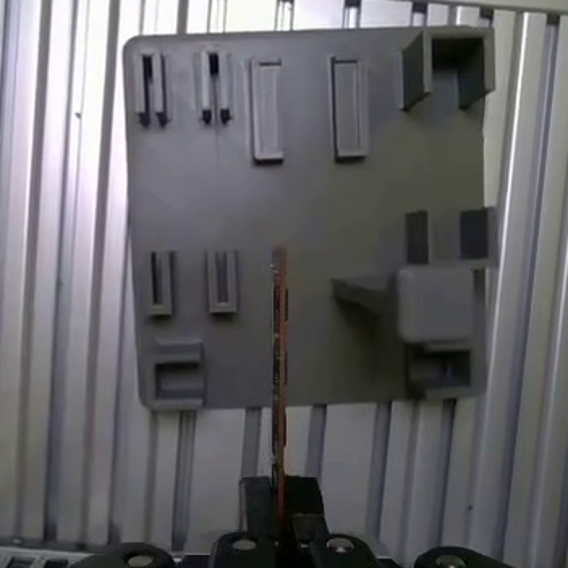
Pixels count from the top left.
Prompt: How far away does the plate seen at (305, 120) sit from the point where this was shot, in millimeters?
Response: 365

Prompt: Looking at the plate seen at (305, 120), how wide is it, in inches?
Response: 7.9

